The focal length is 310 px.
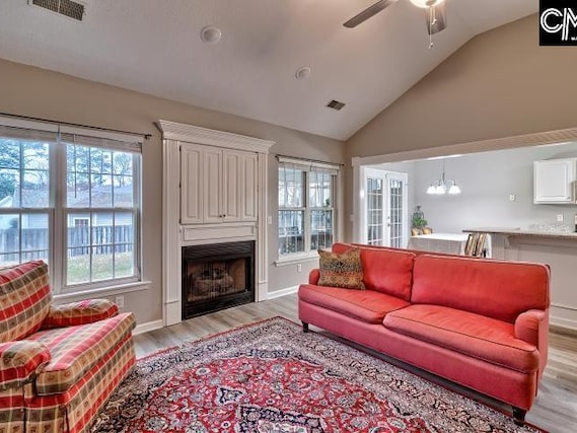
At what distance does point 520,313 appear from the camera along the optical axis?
2289 millimetres

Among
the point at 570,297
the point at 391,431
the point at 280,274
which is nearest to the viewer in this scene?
the point at 391,431

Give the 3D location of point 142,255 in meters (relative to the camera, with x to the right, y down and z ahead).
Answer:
(-1.62, 0.43, 3.57)

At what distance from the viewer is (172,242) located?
373 centimetres

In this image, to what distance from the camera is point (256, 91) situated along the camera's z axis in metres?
4.00

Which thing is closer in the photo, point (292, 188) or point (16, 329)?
point (16, 329)

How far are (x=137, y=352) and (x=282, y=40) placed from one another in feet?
11.2

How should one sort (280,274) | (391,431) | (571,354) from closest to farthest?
(391,431) → (571,354) → (280,274)

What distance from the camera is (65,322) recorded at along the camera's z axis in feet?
7.90

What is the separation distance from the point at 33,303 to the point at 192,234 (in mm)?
1770

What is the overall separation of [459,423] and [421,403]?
0.26 meters

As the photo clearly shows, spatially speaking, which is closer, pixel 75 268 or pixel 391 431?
pixel 391 431

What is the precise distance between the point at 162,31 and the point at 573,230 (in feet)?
22.9

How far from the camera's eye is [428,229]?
6511mm

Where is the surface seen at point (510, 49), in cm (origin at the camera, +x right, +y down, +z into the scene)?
(267, -201, 367)

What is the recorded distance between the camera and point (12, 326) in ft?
6.79

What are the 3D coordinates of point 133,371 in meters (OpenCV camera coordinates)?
(-1.23, 1.23, 2.55)

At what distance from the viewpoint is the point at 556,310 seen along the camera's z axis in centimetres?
354

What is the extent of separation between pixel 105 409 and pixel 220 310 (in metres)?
2.04

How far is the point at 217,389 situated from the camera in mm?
2318

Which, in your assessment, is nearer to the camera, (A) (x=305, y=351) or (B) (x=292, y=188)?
(A) (x=305, y=351)

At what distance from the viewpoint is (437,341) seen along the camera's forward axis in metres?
2.23

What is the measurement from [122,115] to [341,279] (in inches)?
114
